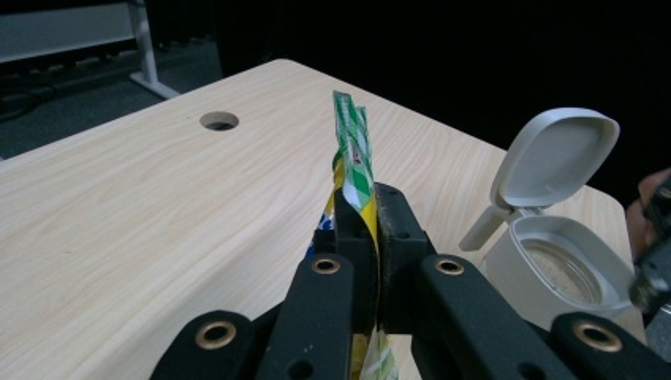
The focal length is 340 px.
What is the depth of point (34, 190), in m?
0.317
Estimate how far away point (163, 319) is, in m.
0.251
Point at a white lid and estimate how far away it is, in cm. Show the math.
Position in the image: (561, 148)
Opposite edges: (522, 206), (586, 110)
Size in the image = √((586 − 522)² + (206 − 110)²) = 115 px
Actual size ≈ 7.7 cm
Distance = focal length × actual size / size in the image = 340 × 7.7 / 115 = 22.8 cm
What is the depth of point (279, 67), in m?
0.616
